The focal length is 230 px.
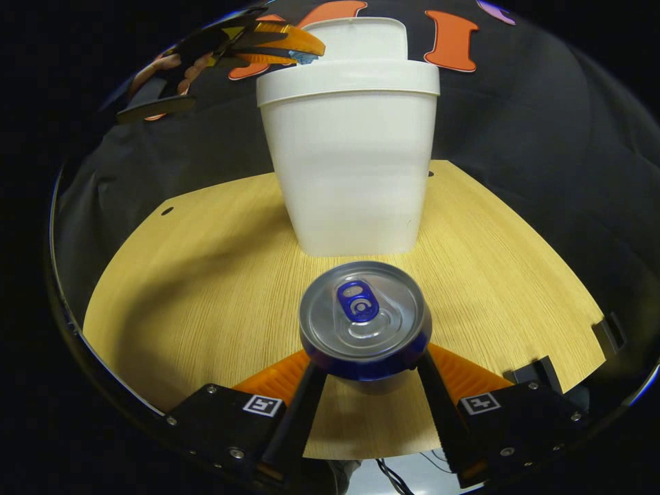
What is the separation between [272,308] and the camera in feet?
0.756

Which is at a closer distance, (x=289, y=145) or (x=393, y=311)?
(x=393, y=311)

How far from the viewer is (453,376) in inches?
3.16

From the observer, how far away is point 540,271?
0.648ft

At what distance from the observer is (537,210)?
1.537 ft

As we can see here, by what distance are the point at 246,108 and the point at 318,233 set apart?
0.430 metres

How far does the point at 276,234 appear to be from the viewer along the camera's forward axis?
34.5 centimetres

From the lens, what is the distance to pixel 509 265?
0.221m

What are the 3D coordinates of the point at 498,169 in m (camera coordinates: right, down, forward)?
(0.533, -0.301, 0.515)

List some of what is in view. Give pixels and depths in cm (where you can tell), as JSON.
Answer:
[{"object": "wooden table", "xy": [188, 276], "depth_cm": 29.1}, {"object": "blue pop can", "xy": [364, 320], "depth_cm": 8.9}, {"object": "bin", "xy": [354, 165], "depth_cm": 20.0}, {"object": "blue paper", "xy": [302, 60]}]

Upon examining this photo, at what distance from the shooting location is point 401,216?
0.237m

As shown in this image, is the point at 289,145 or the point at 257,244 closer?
the point at 289,145

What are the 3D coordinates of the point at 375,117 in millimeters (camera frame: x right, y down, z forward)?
(34, -132, 162)

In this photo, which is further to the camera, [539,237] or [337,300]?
[539,237]

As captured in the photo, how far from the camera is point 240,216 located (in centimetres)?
40.6

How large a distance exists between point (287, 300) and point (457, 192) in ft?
1.318

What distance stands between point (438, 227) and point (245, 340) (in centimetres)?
31.4

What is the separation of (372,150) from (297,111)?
0.085m
